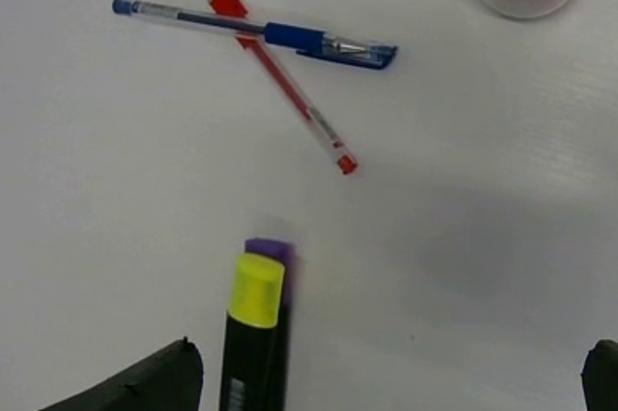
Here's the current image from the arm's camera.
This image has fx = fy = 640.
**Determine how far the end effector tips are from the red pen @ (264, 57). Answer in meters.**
I'd put it at 0.228 m.

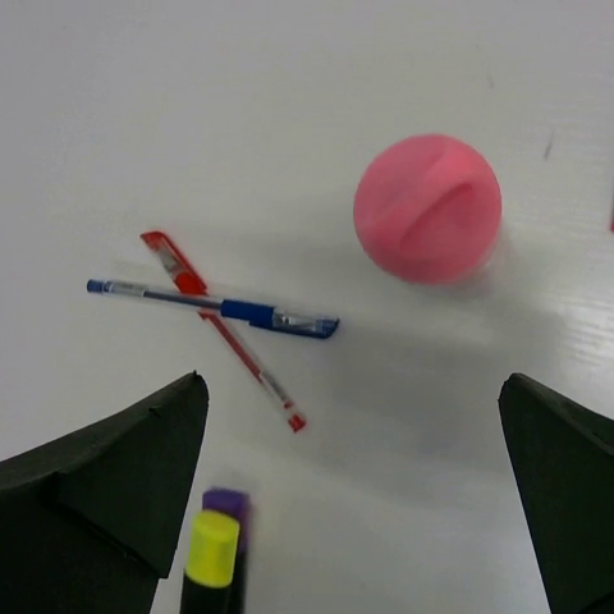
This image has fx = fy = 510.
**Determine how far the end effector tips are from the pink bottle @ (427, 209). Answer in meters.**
I'd put it at 0.055 m.

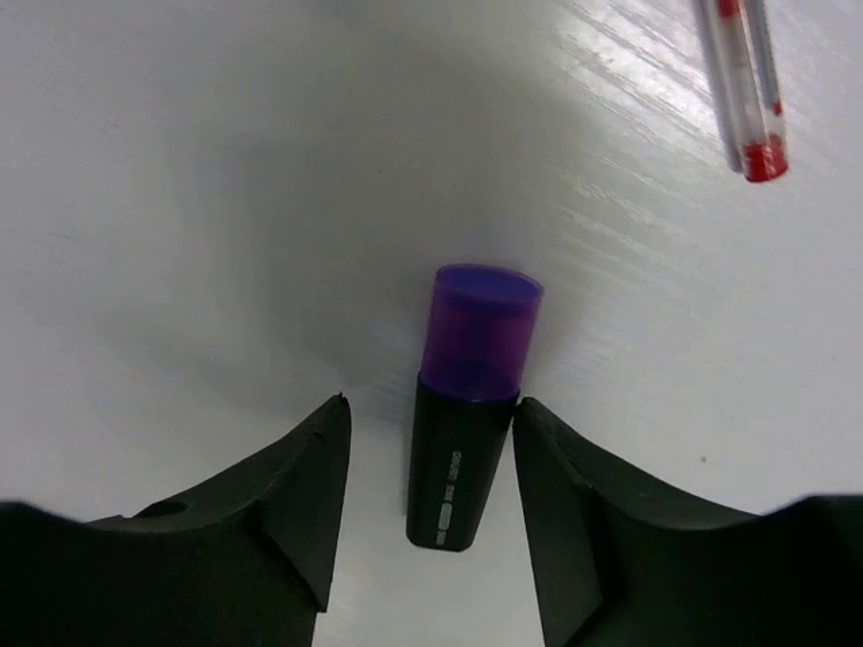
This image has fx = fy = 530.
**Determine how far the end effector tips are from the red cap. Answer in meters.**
I'd put it at 0.099 m.

